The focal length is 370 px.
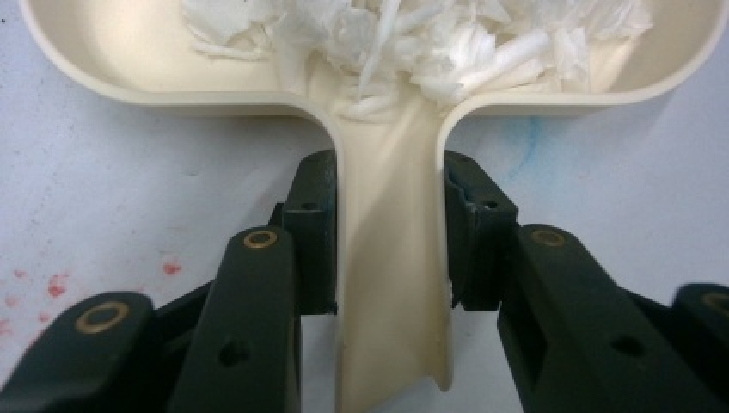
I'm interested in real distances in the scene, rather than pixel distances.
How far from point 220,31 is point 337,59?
31mm

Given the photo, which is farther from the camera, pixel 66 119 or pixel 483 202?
pixel 66 119

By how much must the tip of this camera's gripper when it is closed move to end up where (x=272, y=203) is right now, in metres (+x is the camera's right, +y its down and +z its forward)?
(-0.032, 0.004, 0.004)

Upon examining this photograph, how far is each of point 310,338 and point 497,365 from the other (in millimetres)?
59

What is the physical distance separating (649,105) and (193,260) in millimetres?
151

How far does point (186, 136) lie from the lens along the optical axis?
11.0 centimetres

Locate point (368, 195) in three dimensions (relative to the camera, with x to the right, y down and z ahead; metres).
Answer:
(0.001, -0.003, 0.096)

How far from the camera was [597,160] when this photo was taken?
0.119 metres

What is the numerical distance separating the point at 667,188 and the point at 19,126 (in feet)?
0.654

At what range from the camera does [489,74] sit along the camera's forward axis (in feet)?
0.306

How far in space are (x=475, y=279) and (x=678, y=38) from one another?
82mm

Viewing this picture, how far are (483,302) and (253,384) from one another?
0.049m

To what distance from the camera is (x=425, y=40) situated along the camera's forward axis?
0.092 meters

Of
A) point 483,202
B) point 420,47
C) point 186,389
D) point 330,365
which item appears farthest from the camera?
point 330,365

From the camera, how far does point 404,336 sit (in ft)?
0.294

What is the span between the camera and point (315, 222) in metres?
0.069

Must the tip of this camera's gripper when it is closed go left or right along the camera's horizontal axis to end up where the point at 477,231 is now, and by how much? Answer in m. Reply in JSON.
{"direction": "right", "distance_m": 0.017}

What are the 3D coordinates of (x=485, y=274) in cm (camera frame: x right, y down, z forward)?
(2.4, 1.3, 7.4)

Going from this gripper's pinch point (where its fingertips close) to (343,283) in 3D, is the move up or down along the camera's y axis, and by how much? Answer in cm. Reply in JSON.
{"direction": "down", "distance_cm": 2.3}

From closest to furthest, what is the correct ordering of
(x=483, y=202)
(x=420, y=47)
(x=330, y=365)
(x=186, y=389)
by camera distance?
1. (x=186, y=389)
2. (x=483, y=202)
3. (x=420, y=47)
4. (x=330, y=365)

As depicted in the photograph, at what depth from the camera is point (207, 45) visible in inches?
3.83

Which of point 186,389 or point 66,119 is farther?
point 66,119

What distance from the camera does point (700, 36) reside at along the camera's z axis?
0.288ft

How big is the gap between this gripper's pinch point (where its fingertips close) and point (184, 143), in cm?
6.0

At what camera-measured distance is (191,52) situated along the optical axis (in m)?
0.098

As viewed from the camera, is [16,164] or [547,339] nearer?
[547,339]

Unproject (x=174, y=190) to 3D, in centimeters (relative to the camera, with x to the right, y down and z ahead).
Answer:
(-5.6, -0.5, 11.0)
